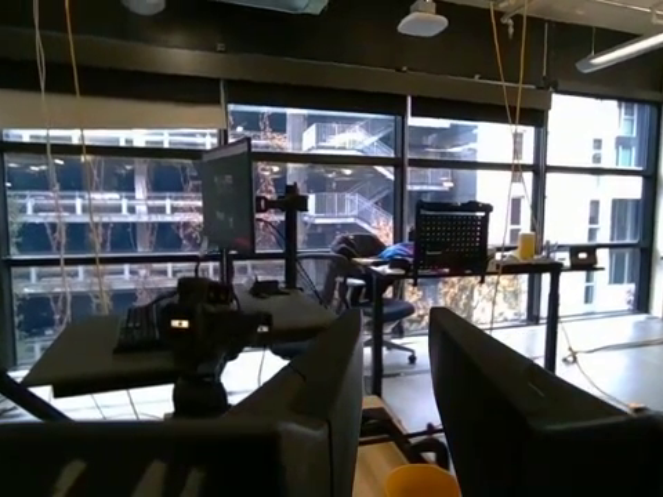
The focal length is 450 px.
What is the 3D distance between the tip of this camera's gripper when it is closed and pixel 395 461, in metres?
0.822

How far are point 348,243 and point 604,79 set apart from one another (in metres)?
3.237

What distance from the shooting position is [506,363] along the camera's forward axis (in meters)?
0.074

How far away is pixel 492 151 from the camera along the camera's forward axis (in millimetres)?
4328

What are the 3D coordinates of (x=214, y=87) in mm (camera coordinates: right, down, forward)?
(-910, -1264, 3584)

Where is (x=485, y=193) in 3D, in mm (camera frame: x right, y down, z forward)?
(1534, -541, 4372)

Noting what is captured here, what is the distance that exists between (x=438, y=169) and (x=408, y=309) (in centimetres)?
144.7

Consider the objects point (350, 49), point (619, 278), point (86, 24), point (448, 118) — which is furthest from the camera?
point (619, 278)

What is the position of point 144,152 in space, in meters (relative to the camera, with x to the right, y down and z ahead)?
(-1.448, -0.746, 3.578)

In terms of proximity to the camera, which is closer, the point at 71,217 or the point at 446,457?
the point at 446,457

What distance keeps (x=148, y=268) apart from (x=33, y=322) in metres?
0.911

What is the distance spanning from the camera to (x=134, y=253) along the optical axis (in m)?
3.635

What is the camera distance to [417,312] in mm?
4177

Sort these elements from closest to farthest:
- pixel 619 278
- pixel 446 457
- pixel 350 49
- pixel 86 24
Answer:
pixel 446 457 → pixel 86 24 → pixel 350 49 → pixel 619 278

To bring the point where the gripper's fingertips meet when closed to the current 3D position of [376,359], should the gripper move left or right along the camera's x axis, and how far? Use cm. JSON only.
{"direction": "right", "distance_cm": 30.2}

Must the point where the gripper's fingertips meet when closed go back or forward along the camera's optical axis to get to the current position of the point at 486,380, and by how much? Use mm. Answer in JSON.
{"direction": "back", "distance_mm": 39}

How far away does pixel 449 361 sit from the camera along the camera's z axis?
87 mm

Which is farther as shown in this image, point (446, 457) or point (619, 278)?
point (619, 278)

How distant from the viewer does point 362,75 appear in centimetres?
378.4

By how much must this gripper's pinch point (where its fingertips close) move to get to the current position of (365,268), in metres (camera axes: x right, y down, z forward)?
(0.214, 0.115, 2.884)

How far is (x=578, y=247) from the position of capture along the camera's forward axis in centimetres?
309.3

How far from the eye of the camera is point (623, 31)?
14.218 feet

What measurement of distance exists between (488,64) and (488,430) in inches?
180.52

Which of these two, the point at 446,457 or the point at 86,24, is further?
the point at 86,24

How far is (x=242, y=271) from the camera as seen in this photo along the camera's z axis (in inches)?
138.91

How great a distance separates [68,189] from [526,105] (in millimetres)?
4067

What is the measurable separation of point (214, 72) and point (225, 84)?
0.135 m
